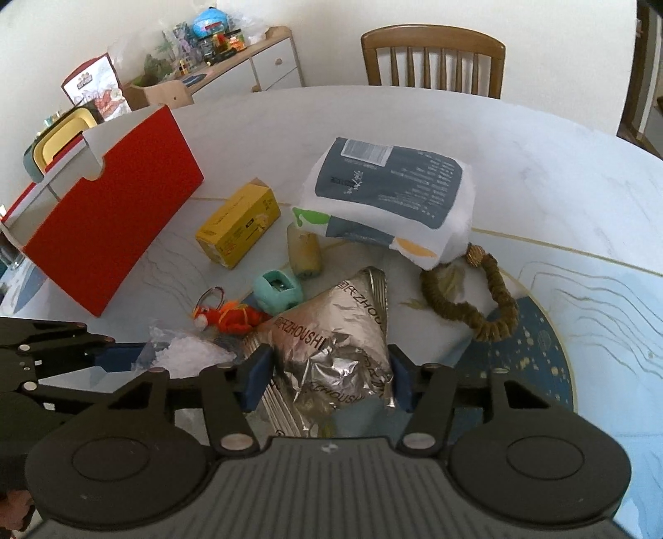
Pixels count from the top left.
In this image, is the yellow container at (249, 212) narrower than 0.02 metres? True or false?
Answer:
false
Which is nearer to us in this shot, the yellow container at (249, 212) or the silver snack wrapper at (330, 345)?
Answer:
the silver snack wrapper
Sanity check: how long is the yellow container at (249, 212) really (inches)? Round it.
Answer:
Approximately 3 inches.
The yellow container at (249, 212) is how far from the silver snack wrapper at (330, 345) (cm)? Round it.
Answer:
It's about 15 centimetres.
